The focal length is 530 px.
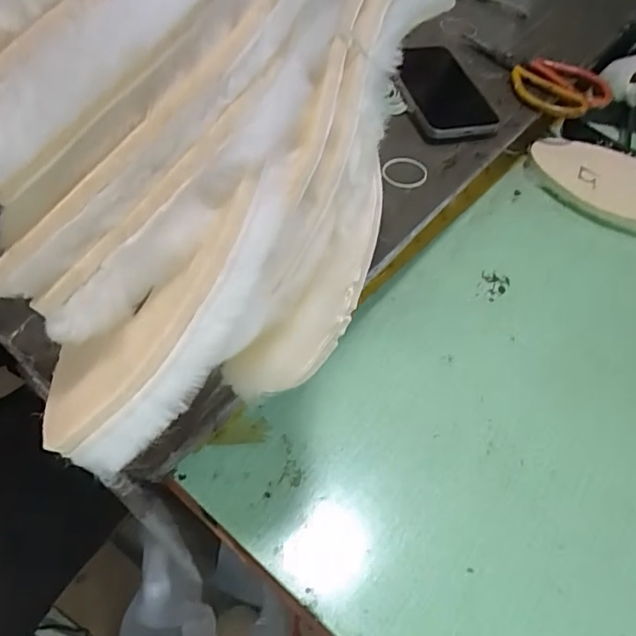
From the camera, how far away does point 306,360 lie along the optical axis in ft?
0.79

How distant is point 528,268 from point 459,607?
11.78 inches

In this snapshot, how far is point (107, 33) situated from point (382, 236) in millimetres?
288

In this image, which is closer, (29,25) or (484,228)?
(29,25)

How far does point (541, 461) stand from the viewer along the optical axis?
0.38 meters

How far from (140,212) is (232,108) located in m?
0.05

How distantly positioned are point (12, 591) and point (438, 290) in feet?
1.34

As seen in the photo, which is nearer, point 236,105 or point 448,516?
point 236,105

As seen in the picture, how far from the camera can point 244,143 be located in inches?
7.42

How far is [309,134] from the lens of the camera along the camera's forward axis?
0.21 m

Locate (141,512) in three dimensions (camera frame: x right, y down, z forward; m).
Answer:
(-0.130, 0.144, 0.395)

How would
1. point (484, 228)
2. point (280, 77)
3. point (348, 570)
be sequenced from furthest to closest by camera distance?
point (484, 228), point (348, 570), point (280, 77)

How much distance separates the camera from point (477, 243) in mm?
501

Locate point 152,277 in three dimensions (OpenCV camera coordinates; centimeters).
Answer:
(-5.9, -1.4, 19.1)

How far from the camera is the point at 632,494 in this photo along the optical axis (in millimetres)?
371

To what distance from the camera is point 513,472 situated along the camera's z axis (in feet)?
1.24

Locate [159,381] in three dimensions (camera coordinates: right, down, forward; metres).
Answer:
(-0.055, 0.022, 0.185)

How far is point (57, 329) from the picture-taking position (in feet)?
0.65

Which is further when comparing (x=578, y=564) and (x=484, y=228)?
(x=484, y=228)

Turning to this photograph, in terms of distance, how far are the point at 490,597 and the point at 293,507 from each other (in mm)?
131

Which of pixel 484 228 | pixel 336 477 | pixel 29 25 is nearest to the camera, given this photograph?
pixel 29 25

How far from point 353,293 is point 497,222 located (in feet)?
1.11

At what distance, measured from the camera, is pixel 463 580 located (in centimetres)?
32.9
